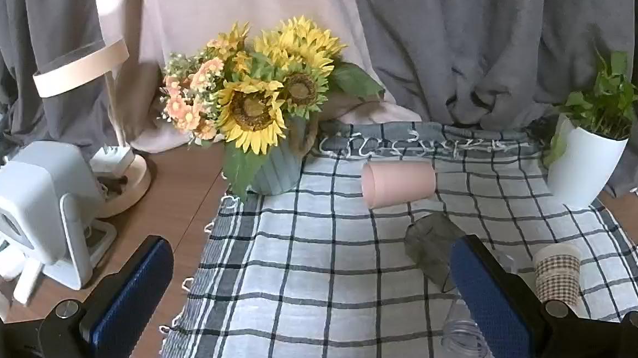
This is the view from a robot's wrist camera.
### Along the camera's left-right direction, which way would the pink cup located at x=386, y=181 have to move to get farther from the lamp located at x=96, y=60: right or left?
Right.

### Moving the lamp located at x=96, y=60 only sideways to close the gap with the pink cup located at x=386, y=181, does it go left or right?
Right.

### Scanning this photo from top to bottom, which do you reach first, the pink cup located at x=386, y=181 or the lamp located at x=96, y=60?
The lamp.

